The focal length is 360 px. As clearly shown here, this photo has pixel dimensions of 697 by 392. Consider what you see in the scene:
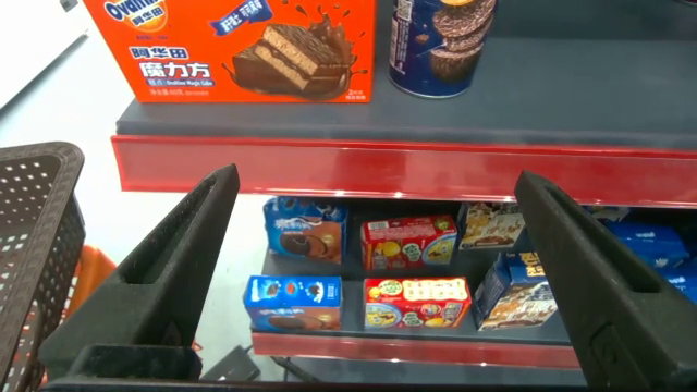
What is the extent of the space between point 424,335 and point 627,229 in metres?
0.329

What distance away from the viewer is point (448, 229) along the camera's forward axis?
55.5 cm

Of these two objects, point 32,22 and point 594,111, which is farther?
point 32,22

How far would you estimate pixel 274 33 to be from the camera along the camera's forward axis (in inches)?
8.61

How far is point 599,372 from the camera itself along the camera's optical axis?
83mm

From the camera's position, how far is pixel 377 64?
28.9 cm

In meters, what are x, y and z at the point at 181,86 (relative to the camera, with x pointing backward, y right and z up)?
(-0.250, -0.117, 0.080)

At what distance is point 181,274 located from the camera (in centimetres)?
8.6

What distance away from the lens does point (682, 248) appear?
0.484 metres

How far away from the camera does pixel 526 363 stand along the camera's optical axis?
547 mm

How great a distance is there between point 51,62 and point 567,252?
2.593 metres

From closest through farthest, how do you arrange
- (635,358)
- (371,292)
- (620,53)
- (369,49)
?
(635,358) → (369,49) → (620,53) → (371,292)

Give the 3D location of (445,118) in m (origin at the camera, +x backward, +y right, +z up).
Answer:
(-0.248, 0.068, 0.057)

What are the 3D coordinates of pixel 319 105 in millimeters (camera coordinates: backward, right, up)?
(-257, -20, 68)

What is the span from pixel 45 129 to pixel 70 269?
1798mm

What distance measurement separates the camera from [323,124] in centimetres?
24.5

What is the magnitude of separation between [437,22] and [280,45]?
0.099 m

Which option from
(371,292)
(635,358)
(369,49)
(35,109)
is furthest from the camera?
(35,109)

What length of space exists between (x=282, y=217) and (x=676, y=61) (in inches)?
19.24

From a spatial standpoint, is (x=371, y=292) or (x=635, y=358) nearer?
(x=635, y=358)

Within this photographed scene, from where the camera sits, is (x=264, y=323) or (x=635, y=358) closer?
(x=635, y=358)

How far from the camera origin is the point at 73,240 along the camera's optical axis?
1.023ft
